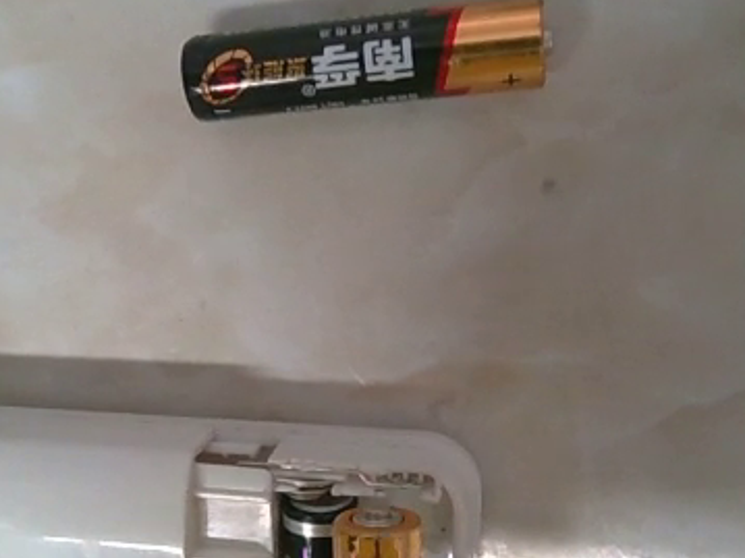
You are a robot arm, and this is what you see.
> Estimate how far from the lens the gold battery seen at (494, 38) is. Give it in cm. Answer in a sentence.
The range from the camera to the gold battery seen at (494, 38) is 9.1 centimeters.
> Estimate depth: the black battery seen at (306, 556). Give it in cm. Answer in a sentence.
The black battery seen at (306, 556) lies at roughly 10.2 centimeters from the camera.
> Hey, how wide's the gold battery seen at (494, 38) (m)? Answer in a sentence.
The width across the gold battery seen at (494, 38) works out to 0.011 meters.
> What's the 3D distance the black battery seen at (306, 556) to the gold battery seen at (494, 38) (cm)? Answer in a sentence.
From the black battery seen at (306, 556) to the gold battery seen at (494, 38) it is 6.6 centimeters.
